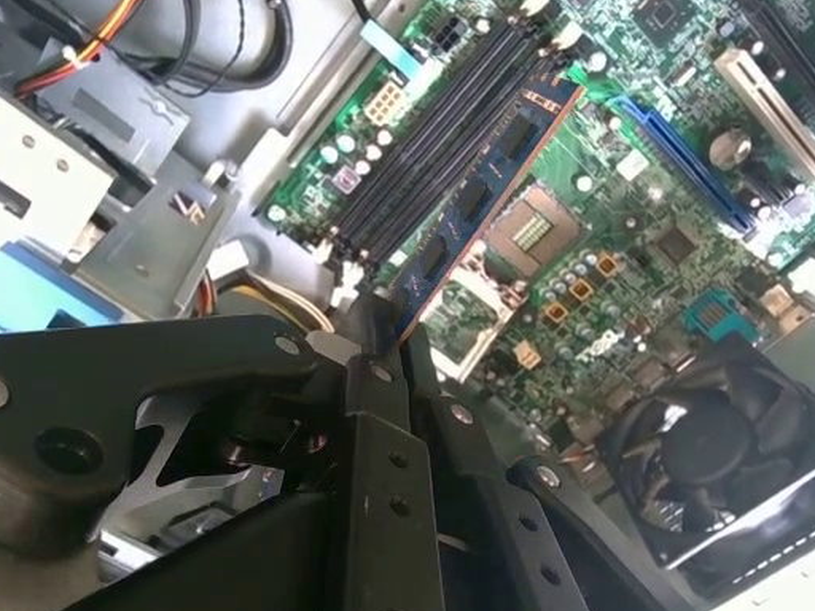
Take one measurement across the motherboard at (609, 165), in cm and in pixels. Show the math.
True size ~ 25.2 cm
Edges: (421, 13), (803, 322)
Size in pixels = sqrt((803 - 421)**2 + (322 - 13)**2) = 491 px
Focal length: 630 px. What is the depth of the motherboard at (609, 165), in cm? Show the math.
Distance from the camera = focal length * true size / size in pixels = 630 * 25.2 / 491 = 32.3 cm
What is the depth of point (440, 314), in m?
0.363
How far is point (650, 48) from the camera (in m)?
0.295
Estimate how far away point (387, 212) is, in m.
0.327
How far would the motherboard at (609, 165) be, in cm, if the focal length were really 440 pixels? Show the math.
Distance from the camera = focal length * true size / size in pixels = 440 * 25.2 / 491 = 22.6 cm
